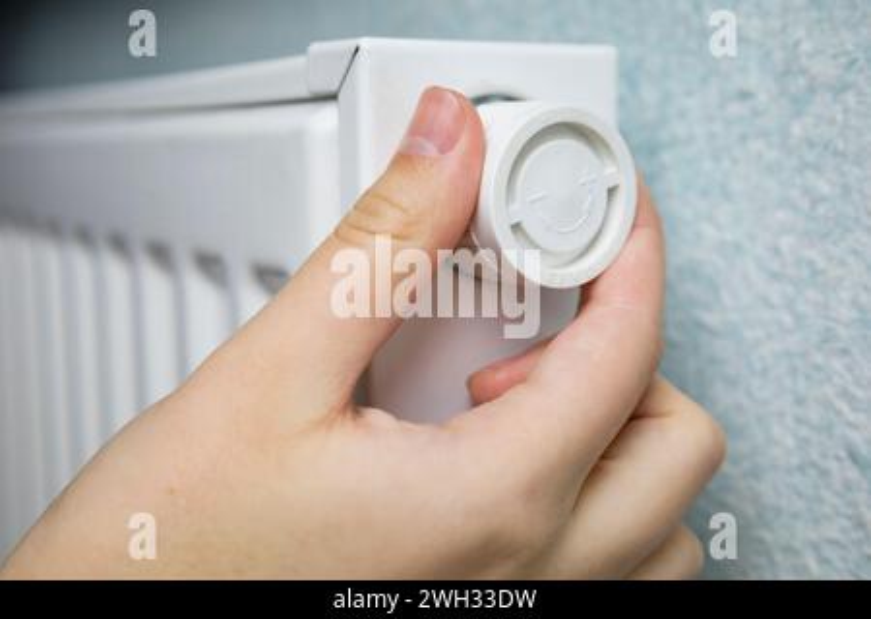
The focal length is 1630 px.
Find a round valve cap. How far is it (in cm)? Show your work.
Location: (552, 192)
Edges: (535, 103), (573, 285)
Size in the image = √((573 − 535)² + (285 − 103)²) = 186 px
Actual size ≈ 3.6 cm
Depth = focal length × actual size / size in the image = 1630 × 3.6 / 186 = 31.5 cm
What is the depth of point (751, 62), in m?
0.363
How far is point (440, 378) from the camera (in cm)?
33.7
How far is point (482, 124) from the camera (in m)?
0.313
